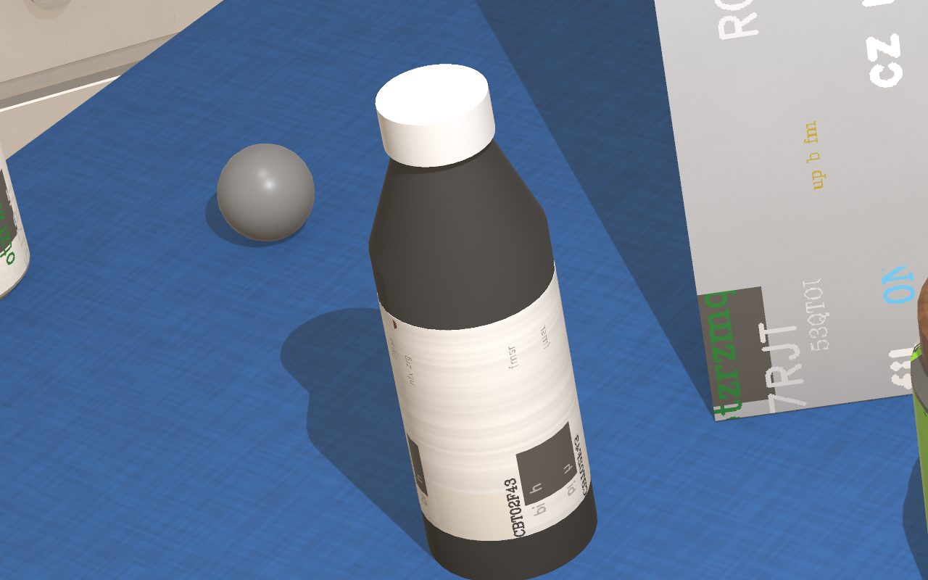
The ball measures 3.1 cm across.
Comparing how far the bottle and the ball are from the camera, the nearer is the bottle.
